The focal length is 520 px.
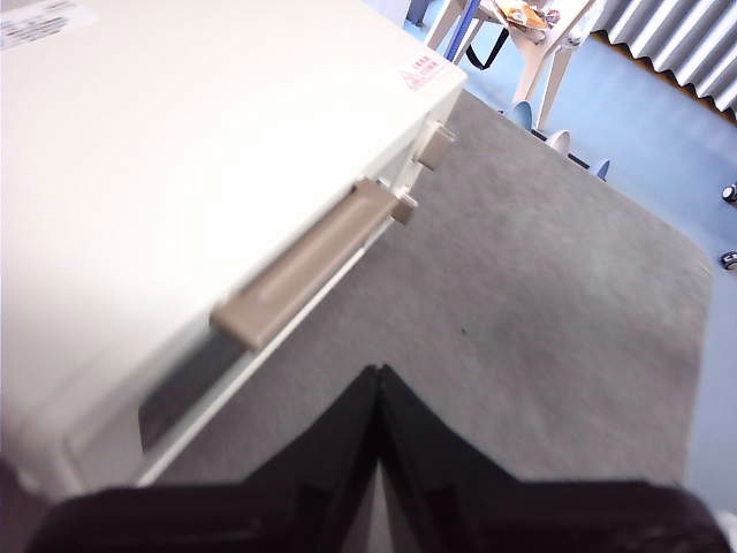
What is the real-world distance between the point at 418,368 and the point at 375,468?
370mm

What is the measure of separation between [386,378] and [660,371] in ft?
1.854

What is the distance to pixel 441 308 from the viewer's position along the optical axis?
536 millimetres

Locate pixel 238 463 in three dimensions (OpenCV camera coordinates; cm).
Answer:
(-10.3, 13.9, 39.1)

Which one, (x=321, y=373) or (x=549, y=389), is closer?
(x=321, y=373)

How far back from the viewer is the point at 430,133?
1.309ft

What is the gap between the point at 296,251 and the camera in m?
0.279

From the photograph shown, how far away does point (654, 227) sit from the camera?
2.407ft

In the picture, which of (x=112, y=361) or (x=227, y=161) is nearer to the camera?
(x=112, y=361)

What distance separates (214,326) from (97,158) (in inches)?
3.94

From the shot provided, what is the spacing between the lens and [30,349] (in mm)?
200

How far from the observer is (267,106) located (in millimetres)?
315

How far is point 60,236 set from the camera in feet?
0.750

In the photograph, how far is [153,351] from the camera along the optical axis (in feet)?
0.725

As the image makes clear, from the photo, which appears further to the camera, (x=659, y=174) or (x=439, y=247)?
(x=659, y=174)

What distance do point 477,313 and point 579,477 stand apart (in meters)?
0.178

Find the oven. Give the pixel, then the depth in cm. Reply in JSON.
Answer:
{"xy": [174, 151], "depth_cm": 27.3}

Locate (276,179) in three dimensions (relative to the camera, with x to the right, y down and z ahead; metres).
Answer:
(-0.055, -0.054, 0.285)
